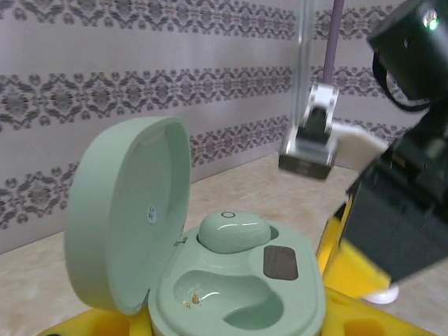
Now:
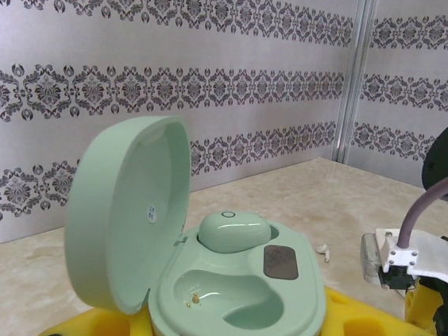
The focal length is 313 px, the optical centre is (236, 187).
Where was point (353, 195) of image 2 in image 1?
[308, 188]
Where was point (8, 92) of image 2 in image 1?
out of view
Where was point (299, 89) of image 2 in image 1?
[246, 85]
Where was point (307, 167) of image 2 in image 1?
[263, 163]
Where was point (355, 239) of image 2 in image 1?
[311, 234]
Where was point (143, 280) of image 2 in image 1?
on the gripper
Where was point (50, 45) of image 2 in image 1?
out of view
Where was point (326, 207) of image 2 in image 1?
[283, 204]
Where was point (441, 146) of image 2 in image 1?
moved
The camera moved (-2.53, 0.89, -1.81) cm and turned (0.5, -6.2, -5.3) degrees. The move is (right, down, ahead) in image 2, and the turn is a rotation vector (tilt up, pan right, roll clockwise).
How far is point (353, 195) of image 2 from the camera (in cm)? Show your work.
Match in image 1: (308, 188)
Lens distortion: small
Without the rotation = (308, 188) rotated by (-0.5, 6.2, 5.3) degrees = (344, 199)
Shift in x = 344 - 353 = -9 px, too small to triangulate
Estimated depth ~ 67.2 cm
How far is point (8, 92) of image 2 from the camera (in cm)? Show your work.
Match in image 1: out of view, so can't triangulate
Estimated depth ~ 38.8 cm
